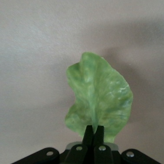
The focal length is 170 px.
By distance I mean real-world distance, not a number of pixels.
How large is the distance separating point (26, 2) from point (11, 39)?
2.03 inches

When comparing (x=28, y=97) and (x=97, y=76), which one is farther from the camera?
(x=28, y=97)

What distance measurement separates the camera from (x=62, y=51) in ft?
0.757

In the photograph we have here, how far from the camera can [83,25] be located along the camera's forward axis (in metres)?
0.219

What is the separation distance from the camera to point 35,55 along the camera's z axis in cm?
23.6

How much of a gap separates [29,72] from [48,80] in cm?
2.8

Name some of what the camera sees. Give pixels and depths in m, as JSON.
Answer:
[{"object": "lettuce", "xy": [99, 99], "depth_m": 0.159}]

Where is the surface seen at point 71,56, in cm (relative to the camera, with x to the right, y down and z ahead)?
(-1.3, -3.5, 23.0)

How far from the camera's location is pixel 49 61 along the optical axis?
236mm

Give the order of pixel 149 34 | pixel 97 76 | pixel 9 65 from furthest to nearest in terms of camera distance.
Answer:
1. pixel 9 65
2. pixel 149 34
3. pixel 97 76

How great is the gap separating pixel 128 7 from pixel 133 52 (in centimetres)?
5.8

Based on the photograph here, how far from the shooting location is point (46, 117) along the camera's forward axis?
0.257m

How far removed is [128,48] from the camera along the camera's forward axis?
0.718 ft

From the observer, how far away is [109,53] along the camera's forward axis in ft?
0.734

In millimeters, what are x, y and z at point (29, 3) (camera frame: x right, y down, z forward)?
(-66, -100, 220)

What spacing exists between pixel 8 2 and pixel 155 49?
0.200 m

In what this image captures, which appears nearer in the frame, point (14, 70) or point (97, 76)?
point (97, 76)

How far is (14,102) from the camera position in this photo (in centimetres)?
25.7
